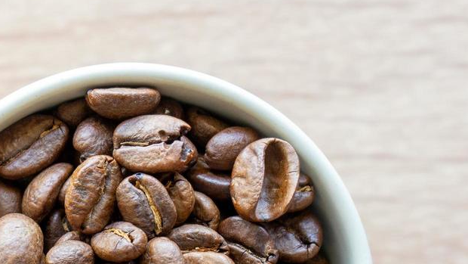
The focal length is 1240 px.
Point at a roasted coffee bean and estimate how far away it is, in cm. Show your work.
Position in the image: (153, 144)
Edges: (114, 140), (197, 150)
Apparent size = sqrt((197 - 114)^2 + (150 - 140)^2) = 84 px
Real size: about 1.1 cm
Depth = focal length * real size / apparent size = 1240 * 1.1 / 84 = 16.2 cm
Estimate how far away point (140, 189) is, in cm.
16.6
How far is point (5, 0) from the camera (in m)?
0.22
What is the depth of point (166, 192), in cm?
16.7
